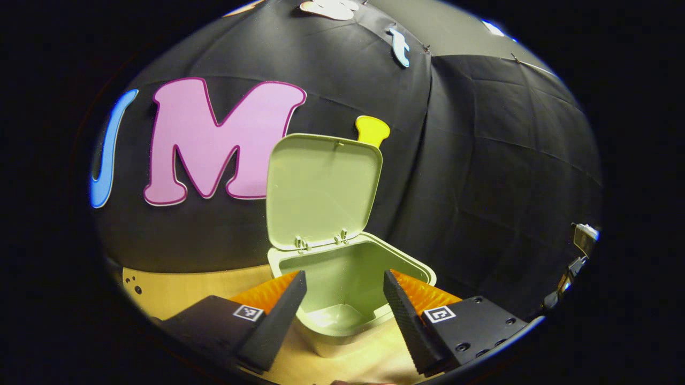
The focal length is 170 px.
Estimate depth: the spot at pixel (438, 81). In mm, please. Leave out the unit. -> 609
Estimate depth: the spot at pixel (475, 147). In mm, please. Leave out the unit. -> 560
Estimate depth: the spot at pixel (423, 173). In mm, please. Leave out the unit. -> 751
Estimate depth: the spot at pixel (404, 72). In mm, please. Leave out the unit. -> 501
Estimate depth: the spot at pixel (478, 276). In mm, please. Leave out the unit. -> 528
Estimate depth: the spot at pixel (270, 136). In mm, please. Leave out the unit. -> 322
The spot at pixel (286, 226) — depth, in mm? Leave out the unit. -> 245
